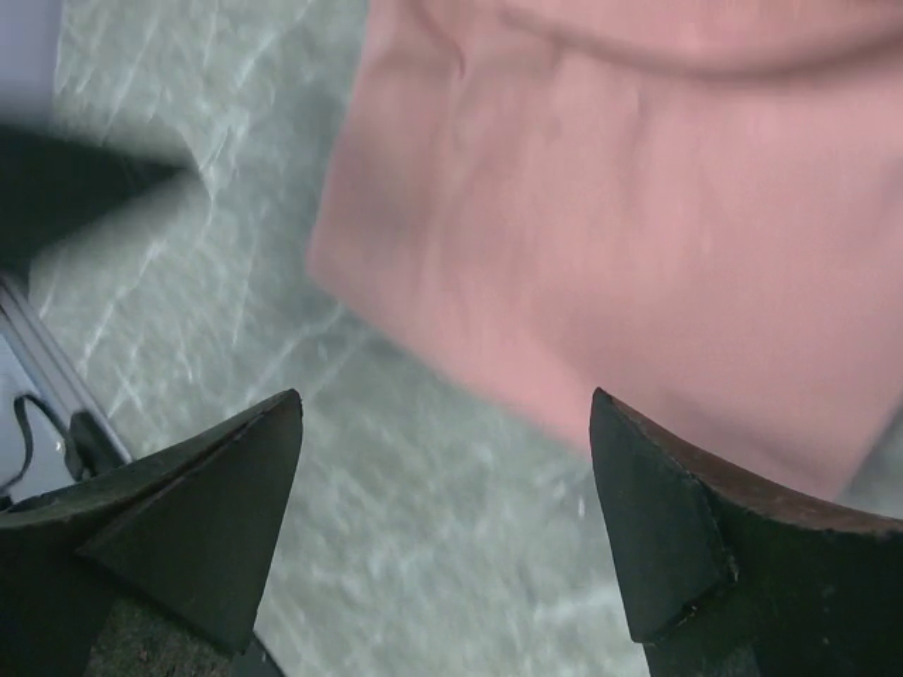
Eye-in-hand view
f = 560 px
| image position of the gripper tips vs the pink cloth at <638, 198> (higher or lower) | Lower. |
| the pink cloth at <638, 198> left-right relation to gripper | Right. |
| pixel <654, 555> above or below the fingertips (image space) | Below. |
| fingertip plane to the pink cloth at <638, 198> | 7.4 centimeters. |
